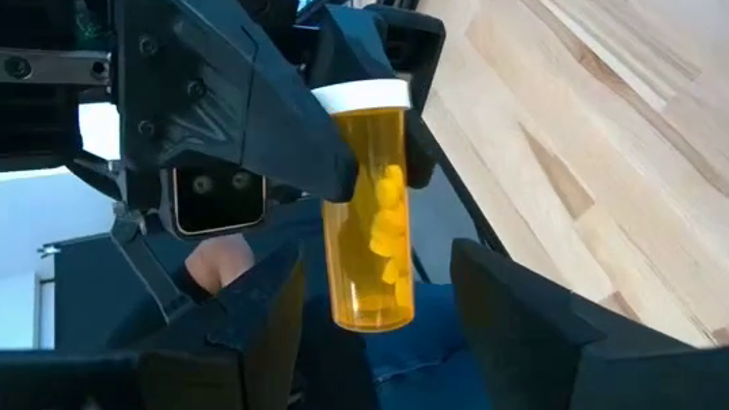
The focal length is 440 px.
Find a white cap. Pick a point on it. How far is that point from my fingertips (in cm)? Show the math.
Where the fingertips would meet: at (385, 255), depth ≈ 10.9 cm
White cap: at (383, 92), depth ≈ 10.7 cm
Forward = object depth − fingertip depth = 10.7 − 10.9 = -0.2 cm
Right of the fingertips ≈ -0.1 cm
Down from the fingertips ≈ -4.0 cm
Total distance = √(forward² + right² + down²) = √((-0.2)² + (-0.1)² + (-4.0)²) = 4.0 cm
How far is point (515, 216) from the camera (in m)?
0.489
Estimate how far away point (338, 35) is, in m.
0.136
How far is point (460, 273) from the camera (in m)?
0.099
